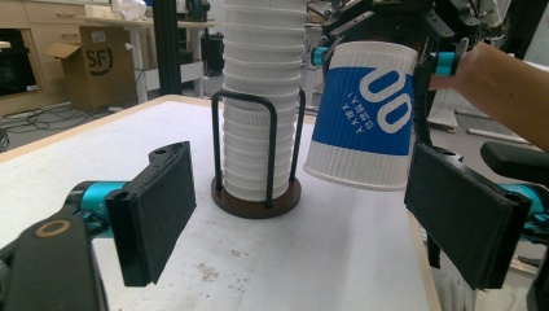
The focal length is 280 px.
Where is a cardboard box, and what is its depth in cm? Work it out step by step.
Position in the image: (97, 61)
Edges: (84, 25), (97, 107)
Apparent span = √((97 - 84)² + (107 - 25)²) = 83 px
Actual span ≈ 61.1 cm
Depth = focal length × actual span / apparent span = 280 × 61.1 / 83 = 206.1 cm
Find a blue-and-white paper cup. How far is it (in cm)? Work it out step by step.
Position in the image: (359, 152)
Edges: (354, 185), (373, 41)
Apparent span = √((373 - 354)² + (185 - 41)²) = 145 px
Actual span ≈ 9.2 cm
Depth = focal length × actual span / apparent span = 280 × 9.2 / 145 = 17.8 cm
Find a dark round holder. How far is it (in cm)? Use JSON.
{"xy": [269, 209], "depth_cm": 29.9}
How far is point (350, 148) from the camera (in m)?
0.178
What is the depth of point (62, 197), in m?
0.306
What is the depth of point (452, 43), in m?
0.201
